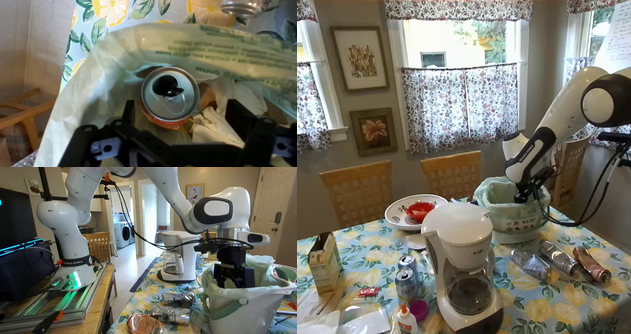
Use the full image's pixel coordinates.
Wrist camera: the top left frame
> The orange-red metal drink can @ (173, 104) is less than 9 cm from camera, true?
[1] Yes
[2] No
[2] No
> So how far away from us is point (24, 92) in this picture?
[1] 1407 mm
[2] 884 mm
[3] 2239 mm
[1] 1407 mm
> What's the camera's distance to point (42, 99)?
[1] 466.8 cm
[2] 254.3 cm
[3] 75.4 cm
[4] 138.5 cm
[4] 138.5 cm
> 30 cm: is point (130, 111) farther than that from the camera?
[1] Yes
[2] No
[2] No
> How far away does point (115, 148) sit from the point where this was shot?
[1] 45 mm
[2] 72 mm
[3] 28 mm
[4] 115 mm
[4] 115 mm
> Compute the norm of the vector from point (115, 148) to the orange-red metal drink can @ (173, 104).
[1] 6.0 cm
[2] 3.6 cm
[1] 6.0 cm
